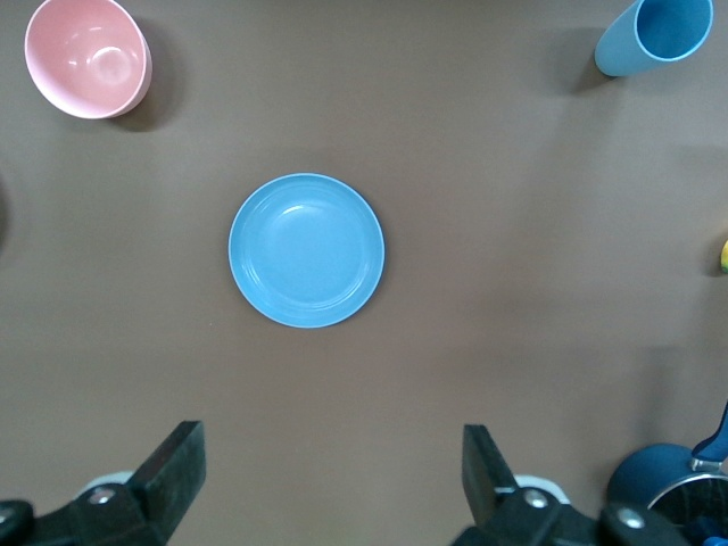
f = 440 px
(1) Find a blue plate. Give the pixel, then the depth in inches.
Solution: (x=307, y=249), 22.8 in
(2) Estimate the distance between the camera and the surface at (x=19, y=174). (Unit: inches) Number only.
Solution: 22.4
